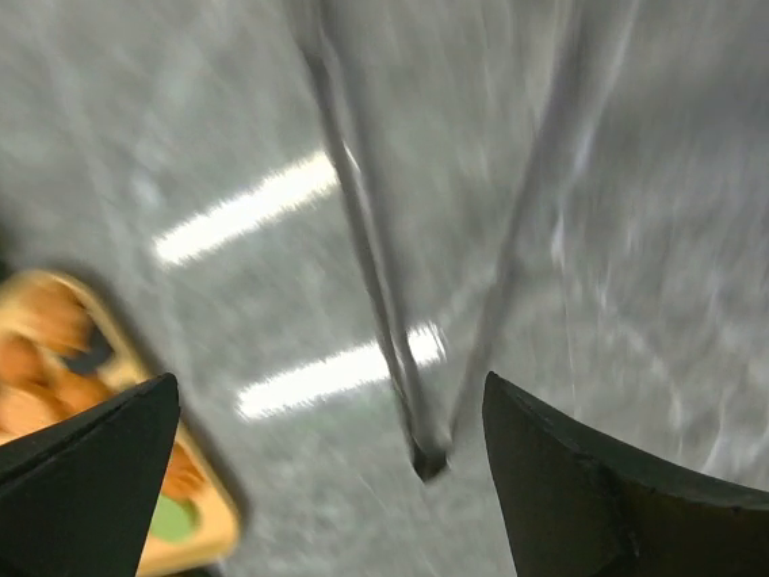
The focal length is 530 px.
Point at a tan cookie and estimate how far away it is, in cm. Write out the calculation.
Pixel: (18, 355)
Opposite edges: (19, 334), (21, 383)
Span in the image = √((21 − 19)² + (383 − 334)²) = 49 px
Actual span ≈ 3.4 cm
Depth = focal length × actual span ÷ span in the image = 530 × 3.4 ÷ 49 = 36.8 cm
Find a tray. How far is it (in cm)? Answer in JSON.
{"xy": [3, 314], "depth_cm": 34.9}
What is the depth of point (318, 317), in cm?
29.3
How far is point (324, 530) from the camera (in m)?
0.348
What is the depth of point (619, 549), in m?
0.073
